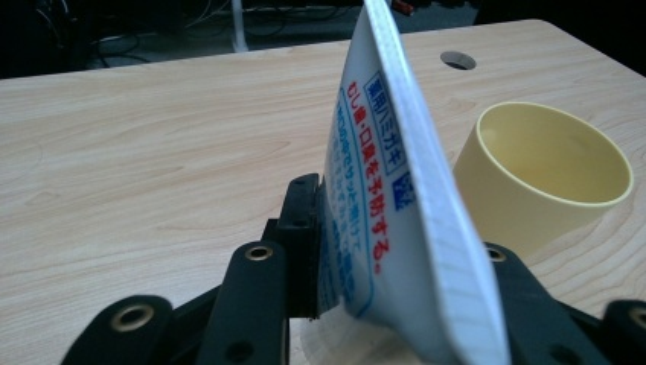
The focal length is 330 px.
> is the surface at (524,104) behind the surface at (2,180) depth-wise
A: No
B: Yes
A
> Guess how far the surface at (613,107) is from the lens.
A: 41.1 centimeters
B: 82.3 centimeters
A
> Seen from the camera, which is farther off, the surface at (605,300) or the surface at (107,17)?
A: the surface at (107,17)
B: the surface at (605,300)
A
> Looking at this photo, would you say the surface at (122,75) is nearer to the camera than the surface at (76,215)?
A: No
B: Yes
A
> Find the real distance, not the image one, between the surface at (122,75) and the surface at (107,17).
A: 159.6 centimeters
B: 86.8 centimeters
A
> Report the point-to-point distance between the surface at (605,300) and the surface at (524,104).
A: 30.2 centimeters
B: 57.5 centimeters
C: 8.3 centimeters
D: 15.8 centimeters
D
